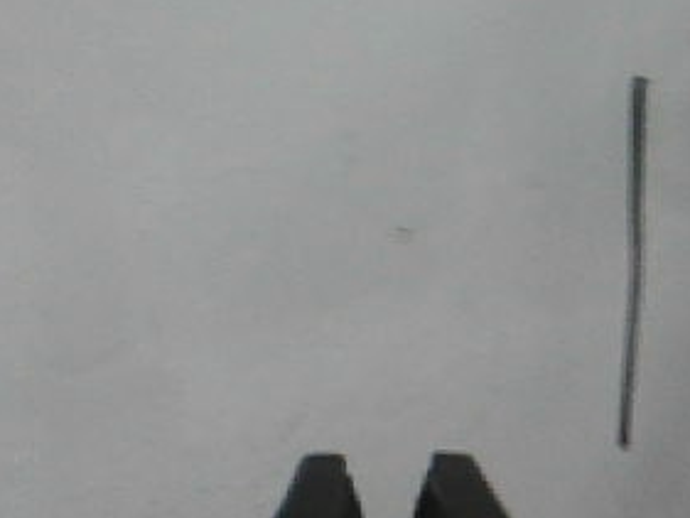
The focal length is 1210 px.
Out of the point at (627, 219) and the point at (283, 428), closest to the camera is the point at (283, 428).
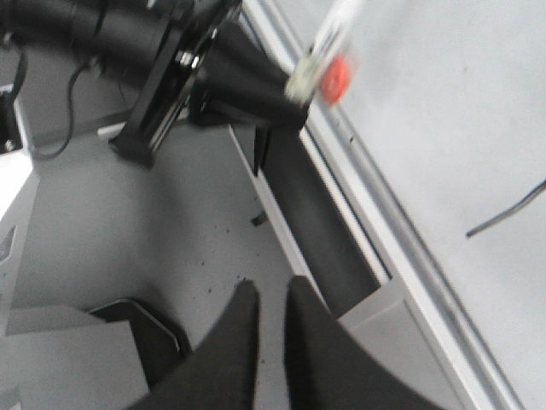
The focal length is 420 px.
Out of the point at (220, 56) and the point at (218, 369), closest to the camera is the point at (218, 369).
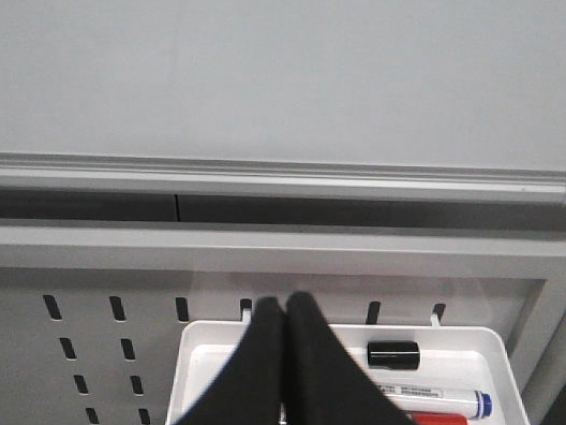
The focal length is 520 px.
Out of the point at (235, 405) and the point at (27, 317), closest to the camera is the point at (235, 405).
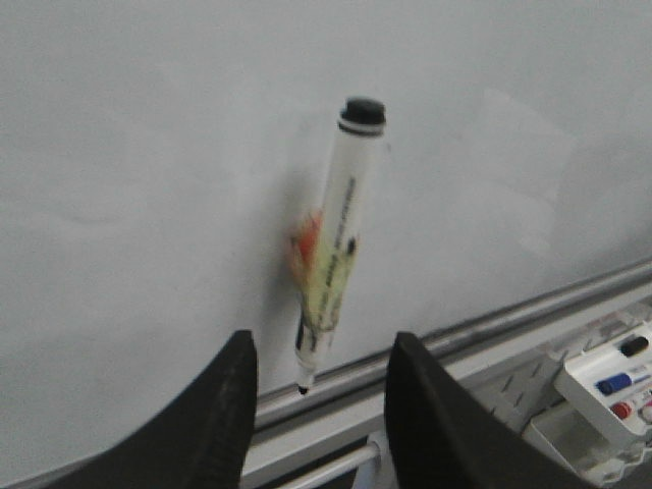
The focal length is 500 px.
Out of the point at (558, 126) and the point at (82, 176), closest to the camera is the point at (82, 176).
